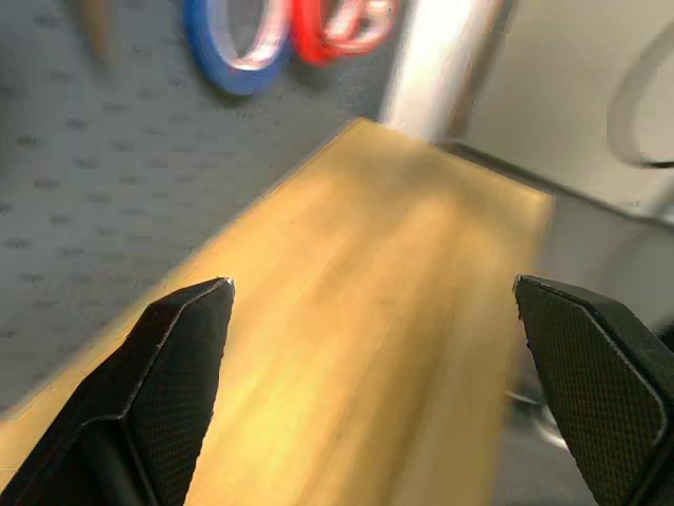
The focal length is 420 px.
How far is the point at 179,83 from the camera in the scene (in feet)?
0.91

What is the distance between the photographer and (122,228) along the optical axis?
0.29 meters

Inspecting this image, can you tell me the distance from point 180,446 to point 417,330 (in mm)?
289

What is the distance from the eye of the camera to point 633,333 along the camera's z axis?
0.227 ft

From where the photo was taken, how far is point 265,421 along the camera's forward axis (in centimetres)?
27.4

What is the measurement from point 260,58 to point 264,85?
43mm

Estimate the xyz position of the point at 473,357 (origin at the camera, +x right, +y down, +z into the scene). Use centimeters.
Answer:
(11.1, 8.3, 33.1)

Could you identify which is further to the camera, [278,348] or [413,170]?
[413,170]

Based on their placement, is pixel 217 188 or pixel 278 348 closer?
pixel 278 348

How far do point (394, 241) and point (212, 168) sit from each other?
0.19 meters

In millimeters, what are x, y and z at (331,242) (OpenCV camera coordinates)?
(-4, -11, 402)

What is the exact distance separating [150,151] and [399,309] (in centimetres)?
22.9

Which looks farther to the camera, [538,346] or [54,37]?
[54,37]

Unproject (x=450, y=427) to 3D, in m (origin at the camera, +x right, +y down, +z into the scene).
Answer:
(0.081, 0.121, 0.289)

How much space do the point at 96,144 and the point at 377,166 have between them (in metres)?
0.34

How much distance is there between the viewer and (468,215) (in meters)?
0.47

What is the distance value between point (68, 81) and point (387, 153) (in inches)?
15.34

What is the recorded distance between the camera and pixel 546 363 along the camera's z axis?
89 millimetres

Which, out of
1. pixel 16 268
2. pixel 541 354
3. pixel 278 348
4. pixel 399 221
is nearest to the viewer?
pixel 541 354

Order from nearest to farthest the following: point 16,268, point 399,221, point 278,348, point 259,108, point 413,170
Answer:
point 16,268, point 278,348, point 259,108, point 399,221, point 413,170

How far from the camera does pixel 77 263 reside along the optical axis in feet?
0.89

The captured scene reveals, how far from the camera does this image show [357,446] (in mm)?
271

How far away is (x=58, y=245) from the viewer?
252mm
